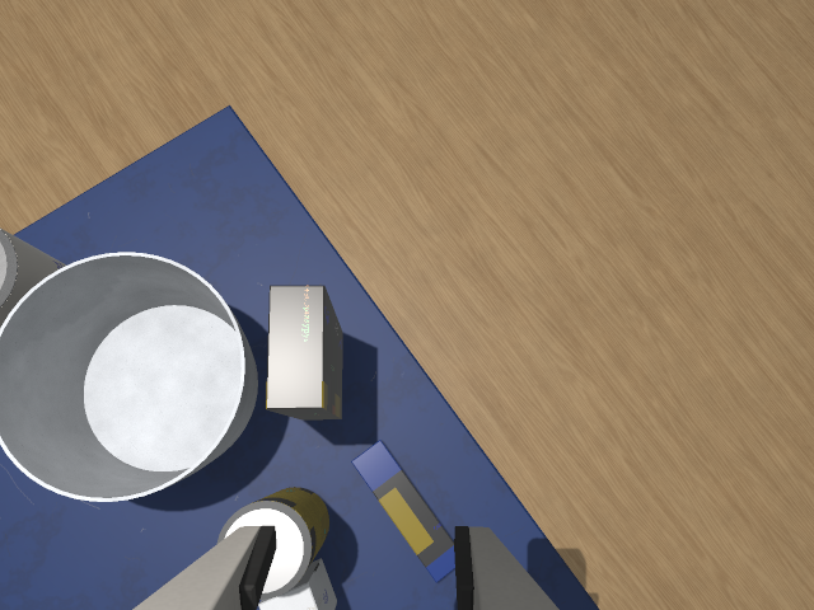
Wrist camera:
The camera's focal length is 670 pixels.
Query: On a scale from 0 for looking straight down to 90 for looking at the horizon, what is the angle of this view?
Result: 12°
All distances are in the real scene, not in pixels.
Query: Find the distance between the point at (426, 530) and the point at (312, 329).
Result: 8.2 inches
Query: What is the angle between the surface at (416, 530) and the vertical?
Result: 90°
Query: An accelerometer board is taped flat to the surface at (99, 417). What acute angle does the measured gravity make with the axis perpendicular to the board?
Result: 0°
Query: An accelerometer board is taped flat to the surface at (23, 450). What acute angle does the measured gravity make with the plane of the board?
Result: 4°
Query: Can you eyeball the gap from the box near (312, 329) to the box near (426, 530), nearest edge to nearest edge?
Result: 1.2 inches
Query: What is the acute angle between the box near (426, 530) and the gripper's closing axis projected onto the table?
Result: 53°
